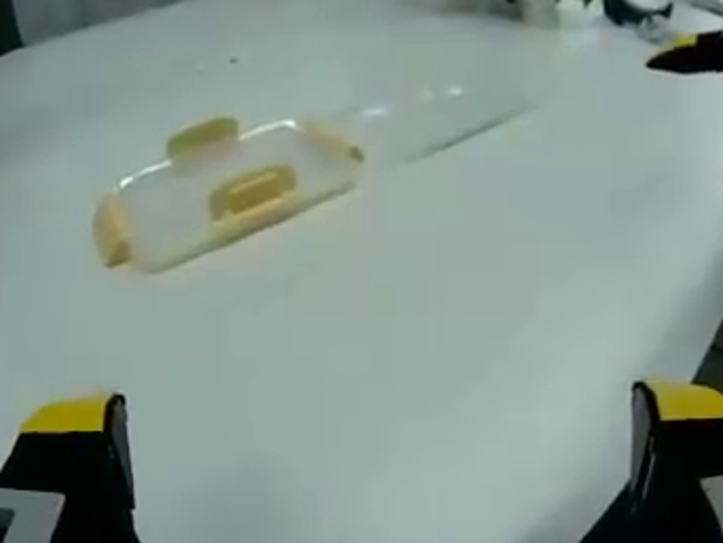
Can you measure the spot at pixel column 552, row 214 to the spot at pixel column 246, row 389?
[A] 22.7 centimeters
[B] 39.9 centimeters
[A]
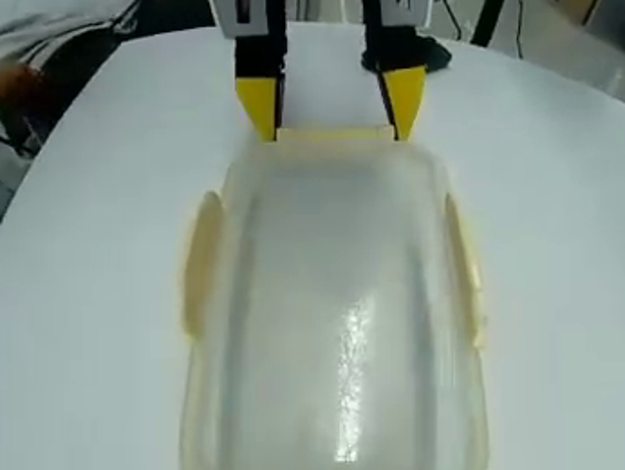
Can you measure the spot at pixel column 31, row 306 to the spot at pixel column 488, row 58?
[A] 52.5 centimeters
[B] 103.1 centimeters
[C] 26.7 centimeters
[A]
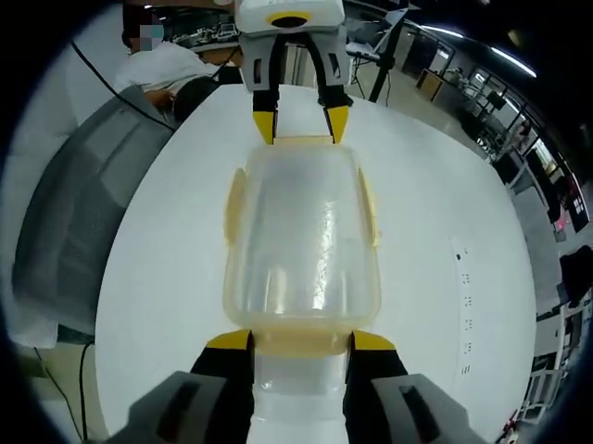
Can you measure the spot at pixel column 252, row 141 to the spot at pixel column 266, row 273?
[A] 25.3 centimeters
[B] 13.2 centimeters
[A]
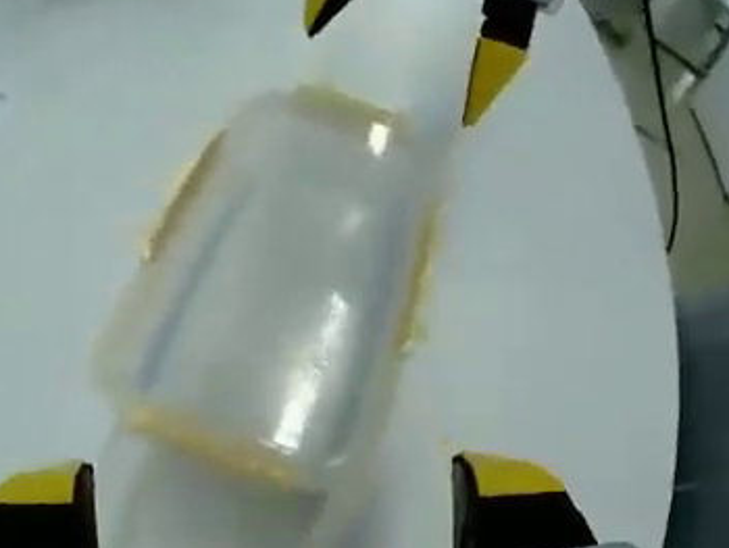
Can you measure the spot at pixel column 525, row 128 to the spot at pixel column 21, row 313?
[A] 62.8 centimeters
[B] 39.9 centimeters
[B]
